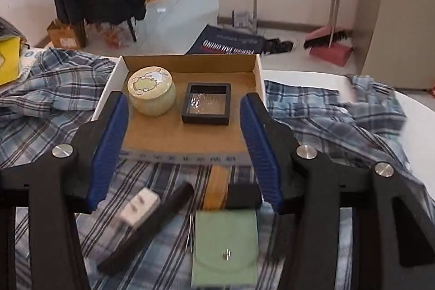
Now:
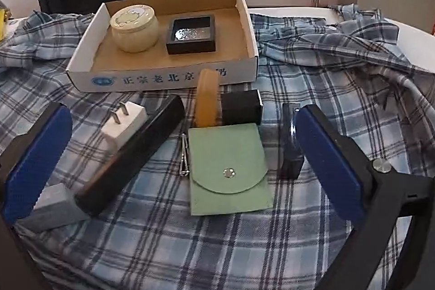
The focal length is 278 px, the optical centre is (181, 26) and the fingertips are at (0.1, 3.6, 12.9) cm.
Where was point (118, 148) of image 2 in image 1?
[134, 229]
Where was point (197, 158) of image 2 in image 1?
[200, 239]
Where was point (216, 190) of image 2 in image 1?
[213, 267]
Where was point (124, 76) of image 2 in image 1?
[140, 152]
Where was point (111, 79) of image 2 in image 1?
[127, 152]
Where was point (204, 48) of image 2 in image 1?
[218, 121]
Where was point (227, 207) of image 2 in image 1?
[221, 281]
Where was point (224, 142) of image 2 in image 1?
[225, 226]
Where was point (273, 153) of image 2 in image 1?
[266, 239]
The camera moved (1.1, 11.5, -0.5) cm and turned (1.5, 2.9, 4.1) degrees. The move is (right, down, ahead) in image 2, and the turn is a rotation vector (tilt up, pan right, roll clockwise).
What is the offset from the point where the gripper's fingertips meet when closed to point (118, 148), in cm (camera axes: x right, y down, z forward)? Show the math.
Same point in image 1: (134, 229)
Lens distortion: too large to triangulate
Estimated depth ~ 23.4 cm
Right of the camera ~ -5.8 cm
Down from the camera ~ 11.2 cm
From the fingertips = (right, down, depth) - fingertips = (-5.8, 11.2, 23.4) - (0.1, 3.6, 12.9) = (-5.9, 7.6, 10.5) cm
Between the fingers? no
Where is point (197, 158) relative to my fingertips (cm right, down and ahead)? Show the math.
Same point in image 1: (200, 239)
Lens distortion: too large to triangulate
Estimated depth ~ 23.6 cm
Right of the camera ~ 1.5 cm
Down from the camera ~ 12.2 cm
From the fingertips = (right, down, depth) - fingertips = (1.5, 12.2, 23.6) - (0.1, 3.6, 12.9) = (1.4, 8.6, 10.7) cm
Between the fingers? no
